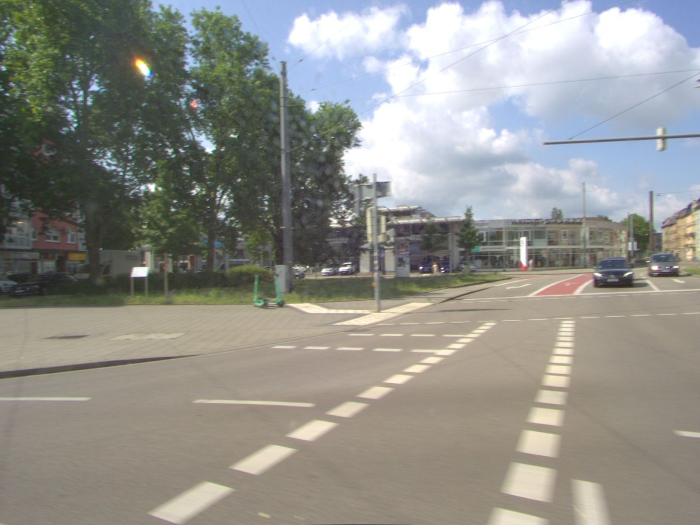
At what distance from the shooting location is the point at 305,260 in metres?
40.4

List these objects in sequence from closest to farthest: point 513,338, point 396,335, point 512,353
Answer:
point 512,353, point 513,338, point 396,335

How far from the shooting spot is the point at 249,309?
15.7 m

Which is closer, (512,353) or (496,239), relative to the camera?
(512,353)

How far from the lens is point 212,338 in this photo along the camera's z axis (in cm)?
997

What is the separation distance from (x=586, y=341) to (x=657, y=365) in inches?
88.8

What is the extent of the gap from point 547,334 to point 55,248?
51.2 m

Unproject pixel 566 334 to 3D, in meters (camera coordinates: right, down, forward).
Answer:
(4.78, 1.53, 9.37)

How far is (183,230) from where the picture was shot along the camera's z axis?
20001 mm

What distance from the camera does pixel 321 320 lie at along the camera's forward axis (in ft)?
42.4

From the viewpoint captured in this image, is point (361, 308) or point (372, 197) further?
point (361, 308)

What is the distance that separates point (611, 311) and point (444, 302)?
6.67 m

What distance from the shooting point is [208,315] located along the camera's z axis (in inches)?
556

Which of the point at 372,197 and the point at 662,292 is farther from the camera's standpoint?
the point at 662,292

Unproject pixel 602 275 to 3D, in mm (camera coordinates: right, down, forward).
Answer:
(13029, 655, 21903)

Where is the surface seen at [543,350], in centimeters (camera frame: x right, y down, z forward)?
(345, 151, 758)

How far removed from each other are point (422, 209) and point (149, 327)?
204 feet

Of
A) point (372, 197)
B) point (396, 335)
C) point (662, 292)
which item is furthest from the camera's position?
point (662, 292)

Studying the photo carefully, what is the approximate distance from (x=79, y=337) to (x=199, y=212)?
80.8 feet

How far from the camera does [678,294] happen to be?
58.1ft

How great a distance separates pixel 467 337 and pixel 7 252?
147ft

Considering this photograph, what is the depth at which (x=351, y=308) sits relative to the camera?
52.2 feet

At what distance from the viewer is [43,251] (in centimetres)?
4168
